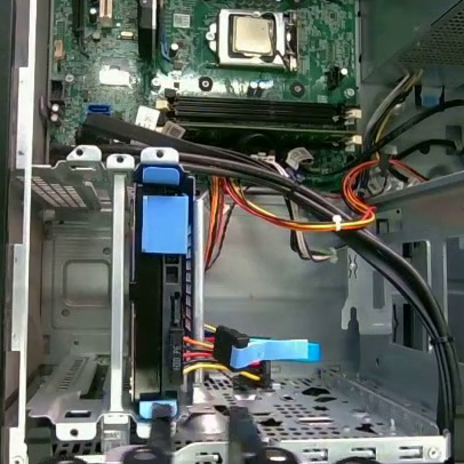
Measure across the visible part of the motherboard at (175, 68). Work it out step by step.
Real size ~ 24.3 cm
Edge pixels: (50, 68), (354, 68)
Size in the image = 354 - 50 = 304 px
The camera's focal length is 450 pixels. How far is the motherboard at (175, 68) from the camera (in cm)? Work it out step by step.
Depth = focal length * real size / size in the image = 450 * 24.3 / 304 = 36.0 cm
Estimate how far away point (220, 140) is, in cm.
33.4
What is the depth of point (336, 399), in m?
0.295
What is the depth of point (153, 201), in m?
0.204
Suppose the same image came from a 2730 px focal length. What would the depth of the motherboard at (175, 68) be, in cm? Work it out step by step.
Depth = focal length * real size / size in the image = 2730 * 24.3 / 304 = 218.2 cm
